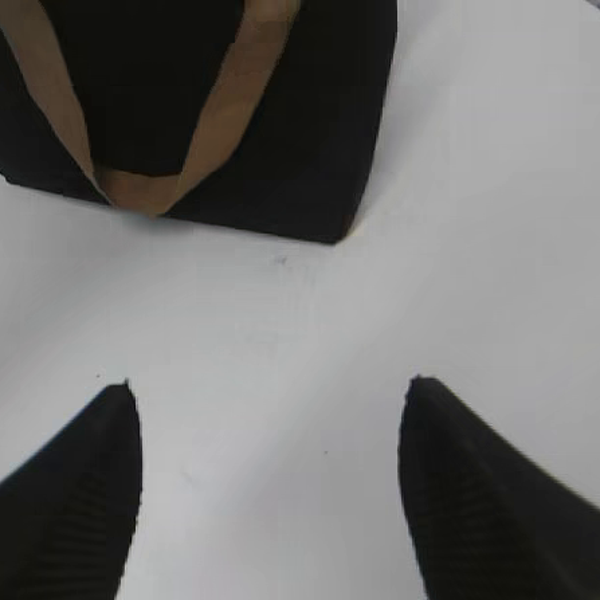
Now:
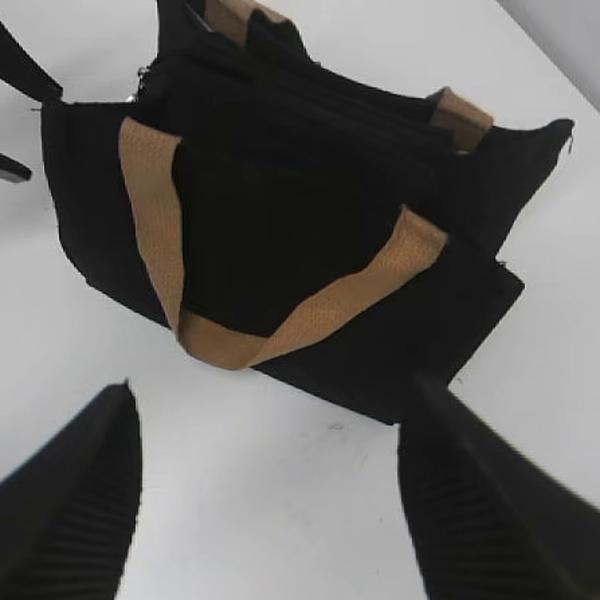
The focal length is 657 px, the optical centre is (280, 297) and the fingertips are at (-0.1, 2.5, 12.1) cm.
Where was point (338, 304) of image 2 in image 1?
[239, 95]
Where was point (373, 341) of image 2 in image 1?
[282, 137]
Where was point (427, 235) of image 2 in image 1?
out of view
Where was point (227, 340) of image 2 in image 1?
[148, 189]
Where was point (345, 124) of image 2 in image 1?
out of view
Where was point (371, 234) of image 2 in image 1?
out of view
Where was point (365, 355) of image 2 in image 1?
[279, 158]
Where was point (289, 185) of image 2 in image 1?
out of view
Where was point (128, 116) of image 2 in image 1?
out of view
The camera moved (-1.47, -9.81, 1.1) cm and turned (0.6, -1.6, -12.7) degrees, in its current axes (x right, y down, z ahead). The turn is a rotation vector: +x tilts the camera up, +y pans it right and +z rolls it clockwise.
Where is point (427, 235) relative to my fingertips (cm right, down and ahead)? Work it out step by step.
Same point in image 1: out of view, so can't triangulate
Estimated depth ~ 27.7 cm
Right of the camera = (x - centre x) * depth / focal length = (427 - 280) * 27.7 / 657 = 6.2 cm
Down from the camera = (y - centre y) * depth / focal length = (235 - 297) * 27.7 / 657 = -2.6 cm
Offset = (right, down, depth) - fingertips = (6.2, -2.6, 27.7) - (-0.1, 2.5, 12.1) = (6.3, -5.1, 15.6) cm
Between the fingers? no
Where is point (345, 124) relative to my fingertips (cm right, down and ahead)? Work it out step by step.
Same point in image 1: out of view, so can't triangulate
Estimated depth ~ 29.0 cm
Right of the camera = (x - centre x) * depth / focal length = (345 - 280) * 29.0 / 657 = 2.9 cm
Down from the camera = (y - centre y) * depth / focal length = (124 - 297) * 29.0 / 657 = -7.6 cm
Offset = (right, down, depth) - fingertips = (2.9, -7.6, 29.0) - (-0.1, 2.5, 12.1) = (3.0, -10.1, 16.9) cm
Between the fingers? no
